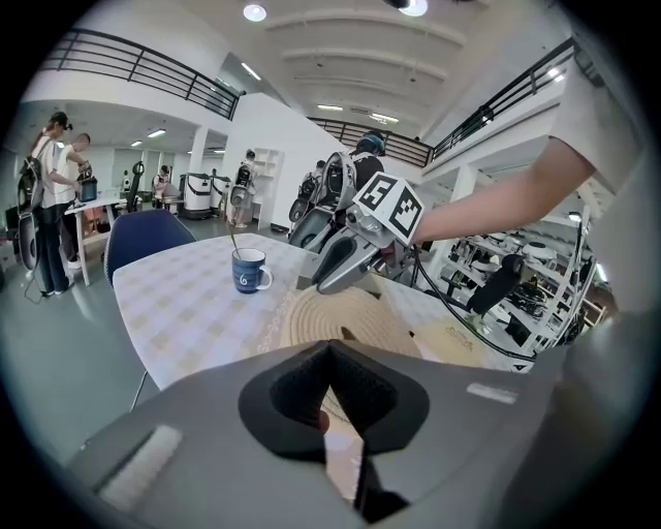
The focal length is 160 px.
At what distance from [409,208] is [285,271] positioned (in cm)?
40.7

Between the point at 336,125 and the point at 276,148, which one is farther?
the point at 336,125

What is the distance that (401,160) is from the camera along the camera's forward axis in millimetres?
4038

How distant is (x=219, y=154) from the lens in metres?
4.781

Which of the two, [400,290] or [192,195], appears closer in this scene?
[400,290]

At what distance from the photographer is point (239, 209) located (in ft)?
10.698

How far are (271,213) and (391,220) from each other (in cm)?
391.9

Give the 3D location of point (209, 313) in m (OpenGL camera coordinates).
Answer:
(-0.237, -0.100, -0.253)

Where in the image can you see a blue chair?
(146, 249)

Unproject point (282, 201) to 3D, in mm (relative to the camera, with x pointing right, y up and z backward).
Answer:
(-1156, 1477, -3559)

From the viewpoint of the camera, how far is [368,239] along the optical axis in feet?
0.706

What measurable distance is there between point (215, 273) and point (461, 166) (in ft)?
11.450

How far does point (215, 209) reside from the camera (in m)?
3.358

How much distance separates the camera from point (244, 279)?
314mm

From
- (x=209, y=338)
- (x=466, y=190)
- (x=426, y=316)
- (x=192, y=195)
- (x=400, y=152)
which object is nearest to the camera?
(x=209, y=338)

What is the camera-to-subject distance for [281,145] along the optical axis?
3058 mm

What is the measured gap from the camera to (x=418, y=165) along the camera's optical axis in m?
3.979

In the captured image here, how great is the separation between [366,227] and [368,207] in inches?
1.15

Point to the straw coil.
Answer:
[341,321]
